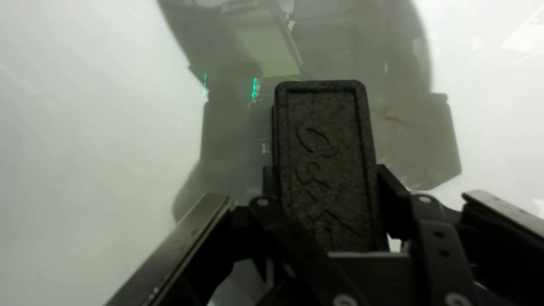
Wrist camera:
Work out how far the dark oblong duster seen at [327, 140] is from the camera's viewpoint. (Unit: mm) 162
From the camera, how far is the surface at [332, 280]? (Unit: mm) 75
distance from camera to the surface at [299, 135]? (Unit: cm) 16.3
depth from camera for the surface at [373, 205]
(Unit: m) 0.146
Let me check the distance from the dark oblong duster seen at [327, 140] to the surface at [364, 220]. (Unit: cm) 4.4
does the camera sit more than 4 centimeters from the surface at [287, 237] Yes
